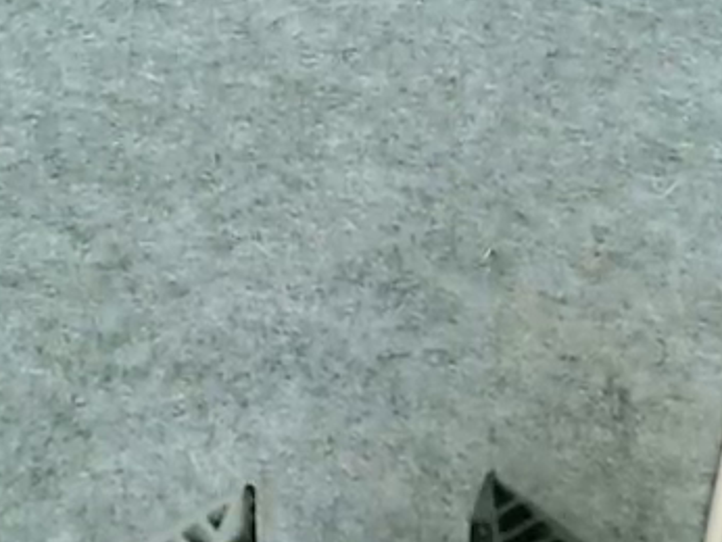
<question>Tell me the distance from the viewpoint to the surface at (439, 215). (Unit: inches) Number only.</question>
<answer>8.7</answer>
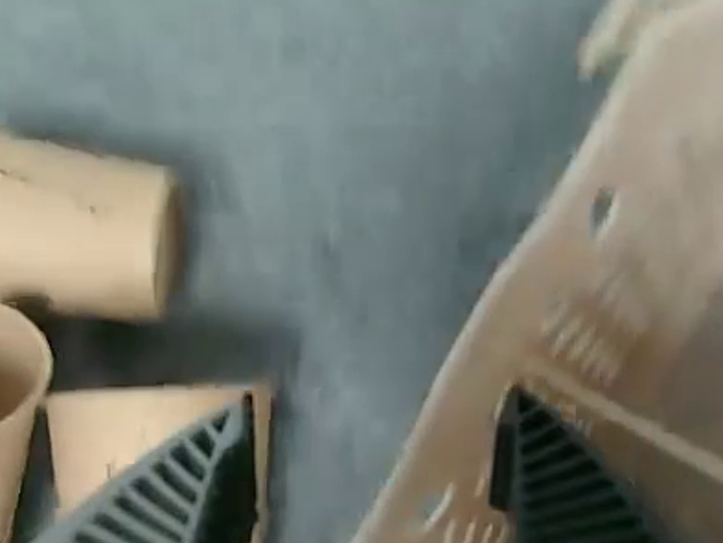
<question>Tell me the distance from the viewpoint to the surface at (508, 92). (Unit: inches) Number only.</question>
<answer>11.8</answer>
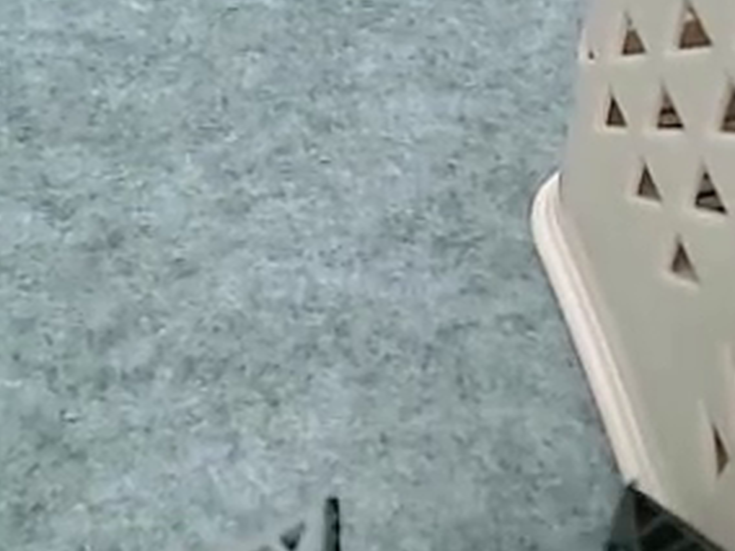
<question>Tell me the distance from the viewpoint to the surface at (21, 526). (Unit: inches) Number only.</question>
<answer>7.0</answer>
